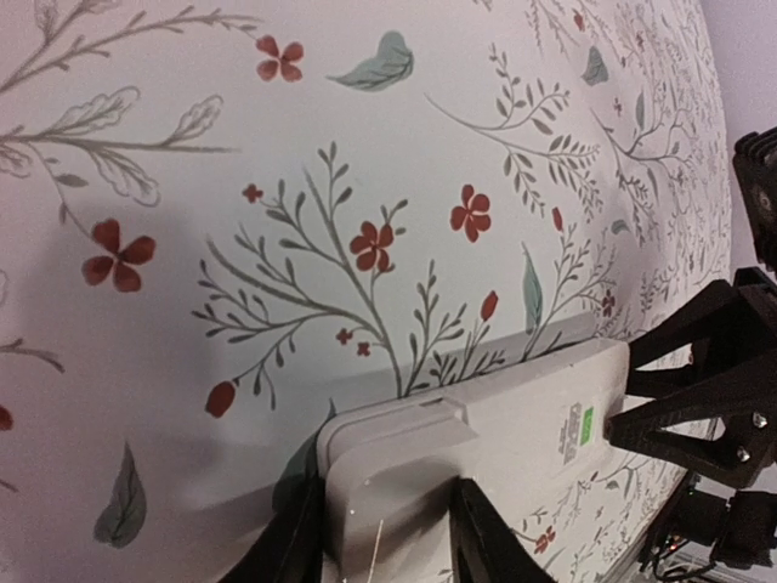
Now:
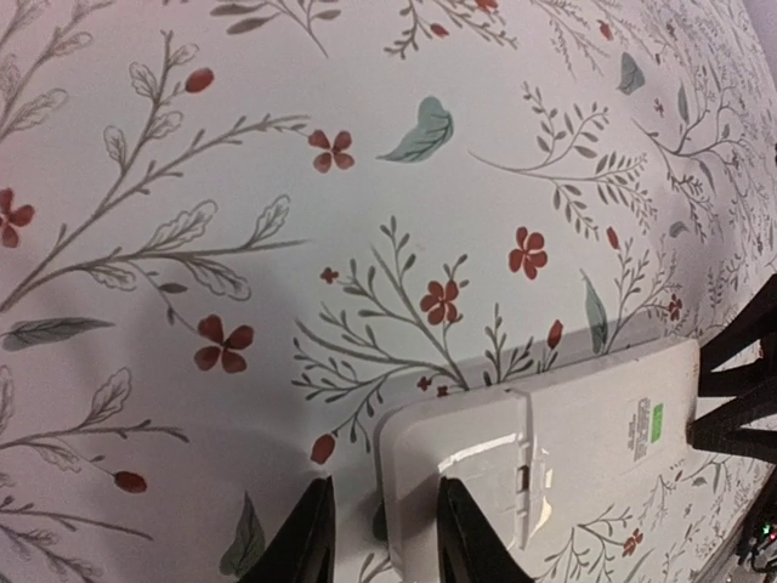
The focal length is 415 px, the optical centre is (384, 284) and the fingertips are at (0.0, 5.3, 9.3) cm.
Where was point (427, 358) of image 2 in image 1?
[350, 308]
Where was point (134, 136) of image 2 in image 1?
[67, 6]
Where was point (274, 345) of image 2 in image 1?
[178, 265]
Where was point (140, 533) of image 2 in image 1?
[3, 482]
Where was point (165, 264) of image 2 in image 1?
[69, 151]
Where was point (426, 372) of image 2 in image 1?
[347, 323]
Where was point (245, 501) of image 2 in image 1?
[125, 453]
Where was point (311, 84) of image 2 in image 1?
out of view
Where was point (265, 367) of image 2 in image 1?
[163, 290]
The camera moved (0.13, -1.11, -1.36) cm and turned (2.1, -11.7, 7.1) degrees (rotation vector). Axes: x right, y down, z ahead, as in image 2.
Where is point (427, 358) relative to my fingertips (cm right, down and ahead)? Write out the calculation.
Match in image 1: (350, 308)
Lens distortion: small
With the camera's turn undone = (350, 308) rotated by (-2.1, 11.7, -7.1) degrees = (439, 322)
Parallax in y = 322 - 358 = -36 px
Pixels from centre = 322 - 284 = 38 px
Depth = (focal length · move down - pixels from centre · move ahead) / parallax = (415 · (-1.11) - 38 · (-1.36)) / (-36) = (-460.65 - (-51.68)) / (-36) = -408.97 / (-36) = 11.4 cm
Right of the camera = (x - centre x) · depth / focal length = (427 - 384) · 11.4 / 415 = 1.2 cm
Down from the camera = (y - centre y) · depth / focal length = (358 - 284) · 11.4 / 415 = 2.0 cm
Offset = (right, down, depth) - fingertips = (1.2, 2.0, 11.4) - (0.0, 5.3, 9.3) = (1.2, -3.3, 2.1) cm
Is that point where the fingertips would close? no
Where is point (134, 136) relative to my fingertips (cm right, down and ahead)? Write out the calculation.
Match in image 1: (67, 6)
Lens distortion: too large to triangulate
Depth ≈ 8.1 cm
Right of the camera ≈ -5.9 cm
Down from the camera ≈ -3.5 cm
Offset = (right, down, depth) - fingertips = (-5.9, -3.5, 8.1) - (0.0, 5.3, 9.3) = (-5.9, -8.8, -1.2) cm
Is that point where the fingertips would close? no
